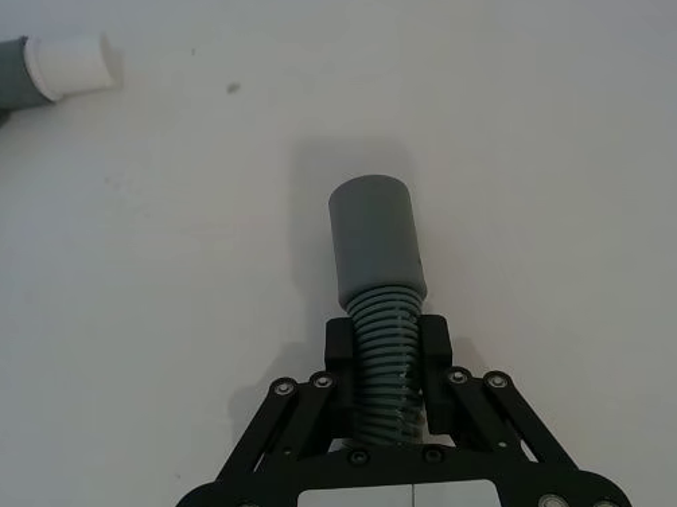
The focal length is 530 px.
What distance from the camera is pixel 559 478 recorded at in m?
0.10

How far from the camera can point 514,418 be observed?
0.13m

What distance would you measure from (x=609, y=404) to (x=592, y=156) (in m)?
0.11

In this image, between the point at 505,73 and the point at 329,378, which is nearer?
the point at 329,378

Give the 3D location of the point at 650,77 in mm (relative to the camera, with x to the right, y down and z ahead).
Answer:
(141, -80, 233)

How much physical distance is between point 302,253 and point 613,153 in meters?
0.14

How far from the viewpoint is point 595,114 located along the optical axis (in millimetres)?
229

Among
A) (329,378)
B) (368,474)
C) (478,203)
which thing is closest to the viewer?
(368,474)

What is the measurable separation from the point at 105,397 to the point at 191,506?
0.348ft

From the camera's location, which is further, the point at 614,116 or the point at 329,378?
the point at 614,116

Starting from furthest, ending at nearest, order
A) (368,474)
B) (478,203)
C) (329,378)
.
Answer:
(478,203) > (329,378) > (368,474)

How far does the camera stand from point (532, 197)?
0.22 metres

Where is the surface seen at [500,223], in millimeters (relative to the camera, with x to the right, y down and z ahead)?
(67, -12, 216)

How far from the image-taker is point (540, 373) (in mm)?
185

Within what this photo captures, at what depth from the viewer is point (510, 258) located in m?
0.21

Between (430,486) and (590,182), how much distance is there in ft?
0.53

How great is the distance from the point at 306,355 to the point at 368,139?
100mm

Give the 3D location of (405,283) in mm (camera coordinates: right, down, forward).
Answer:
(22, 10, 168)

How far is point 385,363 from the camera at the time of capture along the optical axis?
159 millimetres

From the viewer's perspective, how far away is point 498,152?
0.746ft

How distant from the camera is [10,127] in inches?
9.77

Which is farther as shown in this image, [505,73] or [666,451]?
[505,73]

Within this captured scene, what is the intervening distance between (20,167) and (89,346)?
91 millimetres
